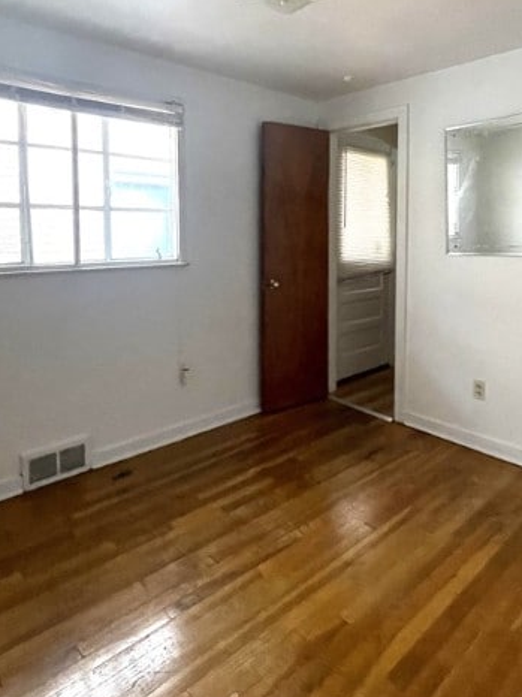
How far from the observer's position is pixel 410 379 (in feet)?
10.7

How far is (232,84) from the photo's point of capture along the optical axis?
2.83m

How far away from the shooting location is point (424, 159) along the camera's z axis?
2818 mm

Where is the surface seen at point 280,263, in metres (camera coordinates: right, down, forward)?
(0.14, -0.66, 3.32)

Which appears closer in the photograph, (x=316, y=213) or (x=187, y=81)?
(x=187, y=81)

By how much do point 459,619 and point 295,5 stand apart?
7.43 feet

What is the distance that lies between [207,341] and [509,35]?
2.54 meters

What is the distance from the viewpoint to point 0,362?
234 centimetres

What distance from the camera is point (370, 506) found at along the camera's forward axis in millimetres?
2423

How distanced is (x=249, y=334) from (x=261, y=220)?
848 mm

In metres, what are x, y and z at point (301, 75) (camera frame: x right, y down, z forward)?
(0.27, -1.85, 2.74)

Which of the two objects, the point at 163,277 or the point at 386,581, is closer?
the point at 386,581

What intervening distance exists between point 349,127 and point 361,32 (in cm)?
116

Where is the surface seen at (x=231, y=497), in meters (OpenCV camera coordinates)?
(-0.15, 0.72, 2.51)

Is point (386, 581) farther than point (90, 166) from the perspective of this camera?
No

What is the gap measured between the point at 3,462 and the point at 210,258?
64.3 inches

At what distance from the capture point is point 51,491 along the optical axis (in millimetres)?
2558

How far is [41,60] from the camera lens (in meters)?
2.07

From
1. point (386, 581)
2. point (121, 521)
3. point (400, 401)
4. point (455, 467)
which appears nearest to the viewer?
point (386, 581)

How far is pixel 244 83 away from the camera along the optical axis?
2.87 meters

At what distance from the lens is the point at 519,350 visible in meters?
2.69

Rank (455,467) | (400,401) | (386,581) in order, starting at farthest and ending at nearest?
(400,401) > (455,467) > (386,581)

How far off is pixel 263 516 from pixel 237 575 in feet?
1.25
